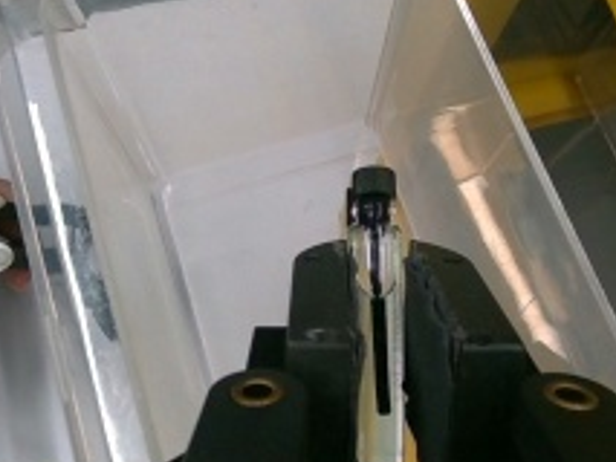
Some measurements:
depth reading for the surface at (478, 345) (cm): 7.2
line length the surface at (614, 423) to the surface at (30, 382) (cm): 36.2
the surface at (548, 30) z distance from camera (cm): 17.3
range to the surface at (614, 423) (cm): 6.3
